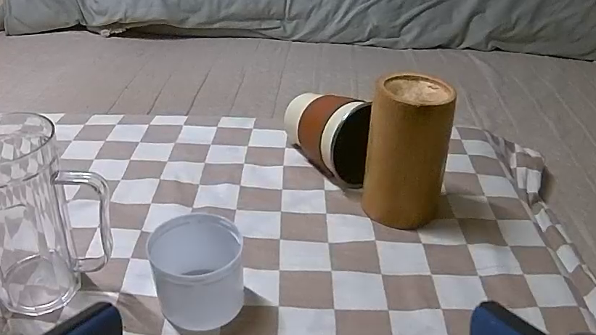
> width of the frosted tumbler at [194, 253] more than 1.3 inches? (yes/no)
yes
> In which direction, left or right, would the frosted tumbler at [194, 253] need to slide to be horizontally centred in this wrist-camera image?
right
